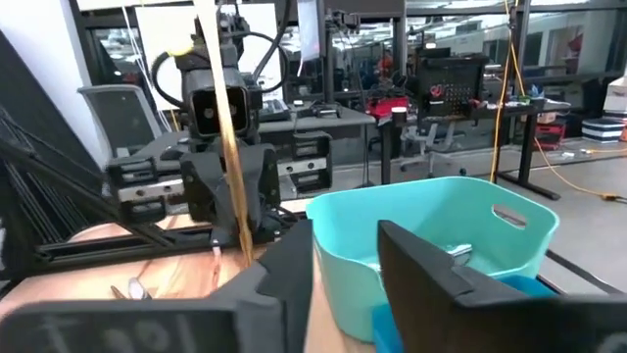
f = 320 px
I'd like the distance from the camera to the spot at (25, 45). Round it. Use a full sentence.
As far as I can tell, the spot at (25, 45) is 8 feet from the camera.
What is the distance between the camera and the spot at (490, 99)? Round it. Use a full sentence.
The range from the camera to the spot at (490, 99) is 8 feet.
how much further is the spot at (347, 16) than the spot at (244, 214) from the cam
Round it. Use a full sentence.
Relative to the spot at (244, 214), the spot at (347, 16) is further back by 3 feet.
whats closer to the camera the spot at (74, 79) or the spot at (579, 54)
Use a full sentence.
Between the spot at (74, 79) and the spot at (579, 54), the one more in the foreground is the spot at (74, 79).
